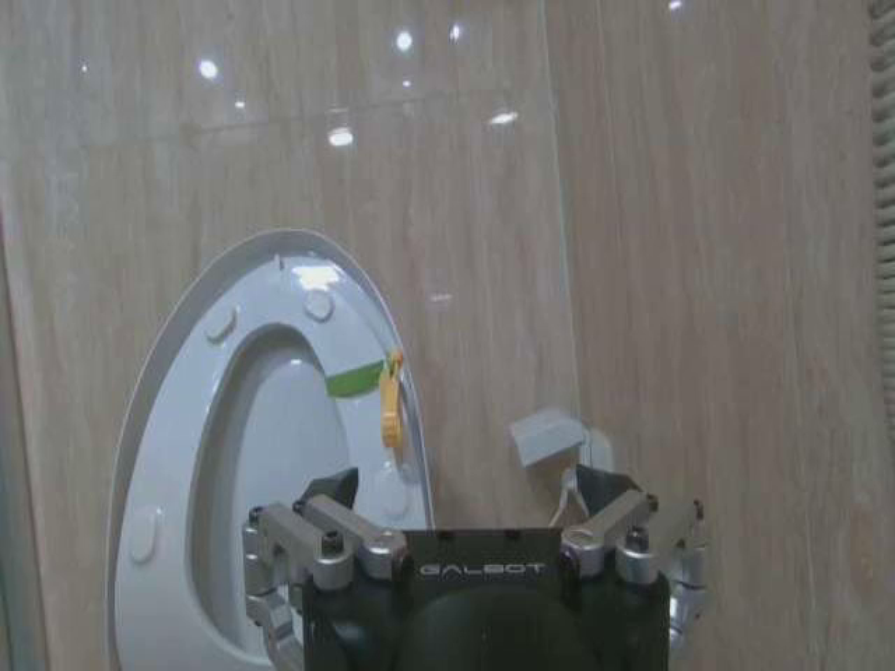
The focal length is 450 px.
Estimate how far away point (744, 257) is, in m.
0.46
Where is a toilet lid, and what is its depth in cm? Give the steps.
Location: (241, 418)
Opposite edges: (119, 450), (424, 450)
Size in the image = 424 − 119 = 305 px
Real size ≈ 37.1 cm
Distance = focal length × real size ÷ size in the image = 450 × 37.1 ÷ 305 = 54.7 cm
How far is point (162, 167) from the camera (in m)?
0.87
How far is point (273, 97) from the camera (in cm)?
88.3
